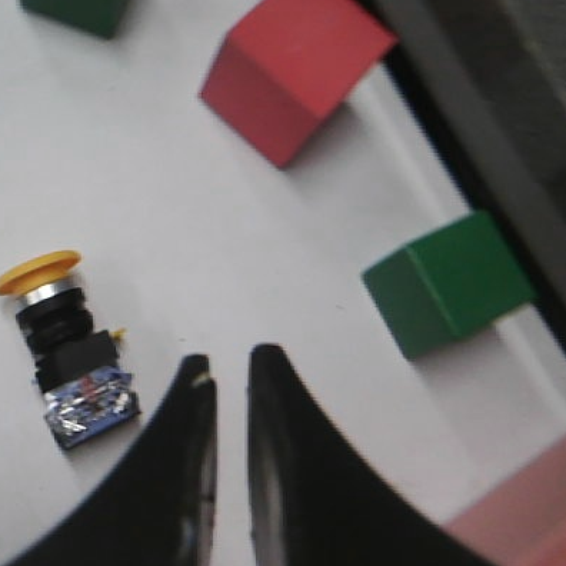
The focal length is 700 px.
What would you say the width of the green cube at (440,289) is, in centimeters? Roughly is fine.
4
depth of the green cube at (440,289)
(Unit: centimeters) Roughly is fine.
30
